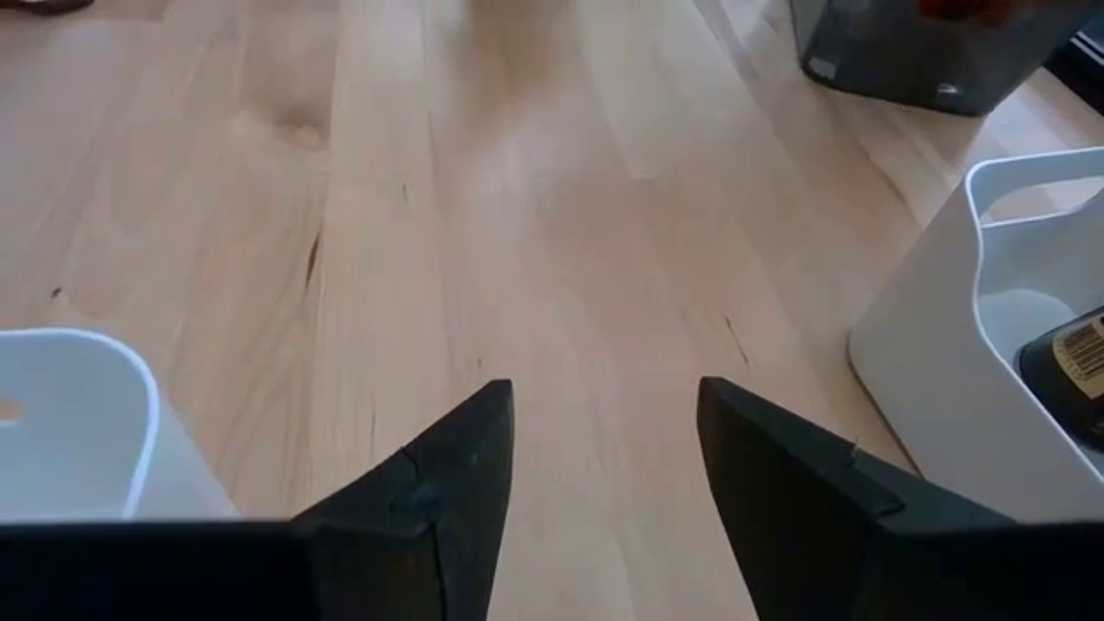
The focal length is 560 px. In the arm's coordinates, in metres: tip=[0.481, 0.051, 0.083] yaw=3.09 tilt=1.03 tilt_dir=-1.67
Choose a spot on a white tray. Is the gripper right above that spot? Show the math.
White tray: at (944, 376)
Going straight down, the gripper lands at: (563, 533)
Error right in the image ≈ 0.119 m
Error up in the image ≈ 0.041 m
Image right, in the arm's axes = (cos(yaw), sin(yaw)) = (cos(3.09), sin(3.09)) = (-0.999, 0.052)
Image up, in the arm's axes = (-sin(yaw), cos(yaw)) = (-0.052, -0.999)
Move = error right × image right + error up × image up = 0.119 × (-0.999, 0.052) + 0.041 × (-0.052, -0.999) = (-0.121, -0.035) m
Goal = tip + move = (0.481, 0.051) + (-0.121, -0.035) = (0.360, 0.016) m
Distance to move = √((-0.121)² + (-0.035)²) = 0.126 m
Lined up (within 0.02 m)? 0.126 ≥ 0.02, so no
